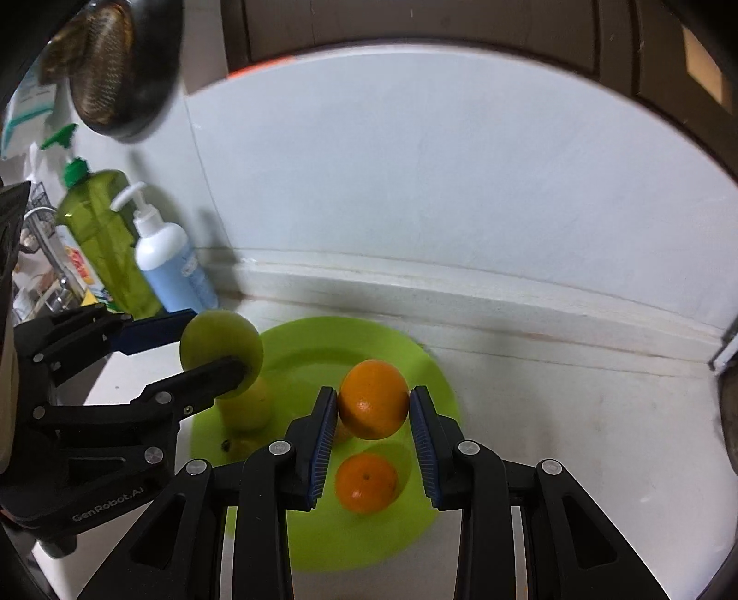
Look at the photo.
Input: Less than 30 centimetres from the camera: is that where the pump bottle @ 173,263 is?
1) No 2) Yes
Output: 2)
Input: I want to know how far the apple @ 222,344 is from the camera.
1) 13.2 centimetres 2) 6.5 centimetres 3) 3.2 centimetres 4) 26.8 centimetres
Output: 1)
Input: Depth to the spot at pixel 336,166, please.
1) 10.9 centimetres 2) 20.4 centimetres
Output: 2)
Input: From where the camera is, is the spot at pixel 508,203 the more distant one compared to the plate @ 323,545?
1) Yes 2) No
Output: 1)
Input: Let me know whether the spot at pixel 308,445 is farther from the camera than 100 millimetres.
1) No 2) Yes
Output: 1)
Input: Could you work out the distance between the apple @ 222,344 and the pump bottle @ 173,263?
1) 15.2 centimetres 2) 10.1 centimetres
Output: 1)
